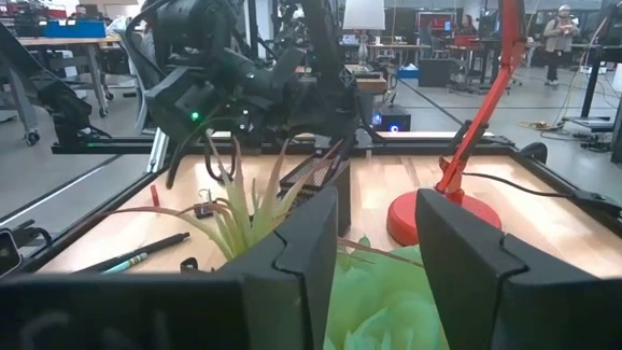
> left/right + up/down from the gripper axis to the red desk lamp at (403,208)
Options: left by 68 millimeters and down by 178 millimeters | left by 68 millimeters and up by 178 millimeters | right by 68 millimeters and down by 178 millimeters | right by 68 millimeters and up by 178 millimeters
right by 68 millimeters and down by 178 millimeters
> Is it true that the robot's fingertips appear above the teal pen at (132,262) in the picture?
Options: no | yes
yes
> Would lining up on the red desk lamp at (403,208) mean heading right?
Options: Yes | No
Yes
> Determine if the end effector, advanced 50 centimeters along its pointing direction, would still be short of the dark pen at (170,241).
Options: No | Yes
No
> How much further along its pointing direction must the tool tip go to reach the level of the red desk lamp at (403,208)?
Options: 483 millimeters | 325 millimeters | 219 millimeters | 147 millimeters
325 millimeters
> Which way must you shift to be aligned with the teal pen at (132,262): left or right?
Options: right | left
left
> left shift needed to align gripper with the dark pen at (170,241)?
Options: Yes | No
Yes
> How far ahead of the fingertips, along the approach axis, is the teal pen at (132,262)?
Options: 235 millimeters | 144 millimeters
235 millimeters
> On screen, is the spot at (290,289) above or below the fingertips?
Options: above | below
below
